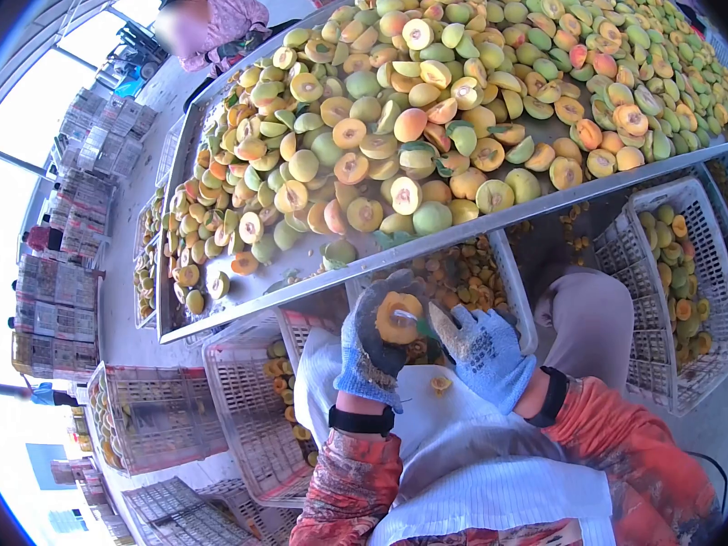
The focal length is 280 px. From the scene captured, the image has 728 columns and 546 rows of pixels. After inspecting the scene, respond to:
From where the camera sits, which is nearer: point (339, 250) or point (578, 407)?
point (578, 407)

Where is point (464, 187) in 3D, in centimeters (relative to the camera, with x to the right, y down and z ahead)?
(15.9, -13.7, 40.8)

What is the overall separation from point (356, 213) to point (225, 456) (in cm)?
138.8

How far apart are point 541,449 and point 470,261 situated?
1.579ft

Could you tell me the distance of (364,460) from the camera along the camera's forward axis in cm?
24.5

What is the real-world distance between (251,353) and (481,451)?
0.84 metres

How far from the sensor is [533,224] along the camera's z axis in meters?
0.76

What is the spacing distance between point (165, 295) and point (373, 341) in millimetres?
747

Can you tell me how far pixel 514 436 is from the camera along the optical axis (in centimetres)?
27.6

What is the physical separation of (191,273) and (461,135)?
70.7 cm

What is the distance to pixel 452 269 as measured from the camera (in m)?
0.64

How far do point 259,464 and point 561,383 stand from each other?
84.9cm

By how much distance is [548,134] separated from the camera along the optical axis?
382mm

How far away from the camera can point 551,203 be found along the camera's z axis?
1.074ft

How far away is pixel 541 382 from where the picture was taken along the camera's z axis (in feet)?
0.75

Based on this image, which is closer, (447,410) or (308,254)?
(447,410)

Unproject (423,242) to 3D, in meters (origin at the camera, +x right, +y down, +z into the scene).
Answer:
(0.085, -0.044, 0.396)

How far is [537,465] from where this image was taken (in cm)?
19.0

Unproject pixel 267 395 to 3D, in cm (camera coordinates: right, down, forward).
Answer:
(-34.2, 42.6, 87.4)

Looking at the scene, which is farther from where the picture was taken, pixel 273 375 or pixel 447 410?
pixel 273 375

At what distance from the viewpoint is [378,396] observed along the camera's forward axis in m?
0.26

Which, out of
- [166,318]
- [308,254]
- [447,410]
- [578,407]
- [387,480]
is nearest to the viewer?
[578,407]

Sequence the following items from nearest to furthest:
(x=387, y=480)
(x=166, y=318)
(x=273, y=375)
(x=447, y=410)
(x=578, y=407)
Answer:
(x=578, y=407)
(x=387, y=480)
(x=447, y=410)
(x=166, y=318)
(x=273, y=375)
